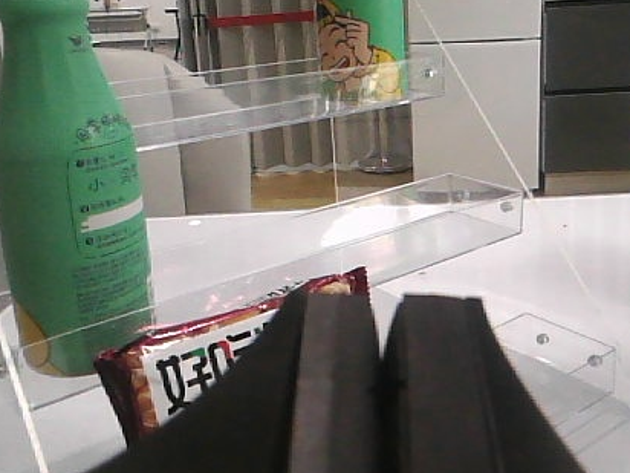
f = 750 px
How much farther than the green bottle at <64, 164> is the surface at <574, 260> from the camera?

~383 millimetres.

